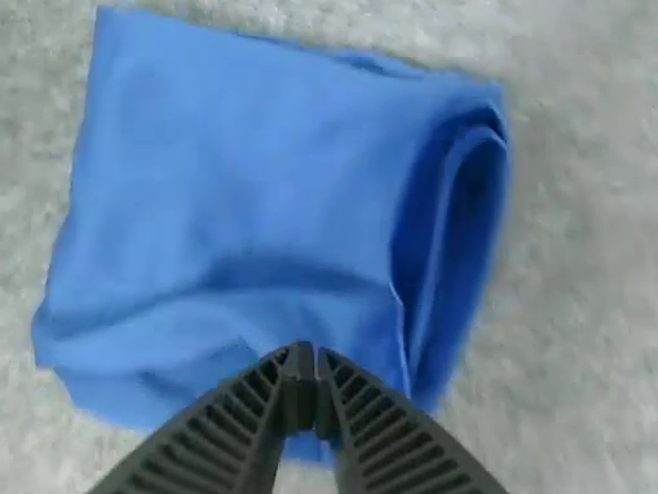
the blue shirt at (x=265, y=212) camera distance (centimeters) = 22.9
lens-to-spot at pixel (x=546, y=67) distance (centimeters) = 24.6
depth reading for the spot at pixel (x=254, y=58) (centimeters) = 22.7
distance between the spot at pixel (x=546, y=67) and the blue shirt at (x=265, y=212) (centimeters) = 13.3
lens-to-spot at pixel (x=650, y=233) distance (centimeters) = 24.7
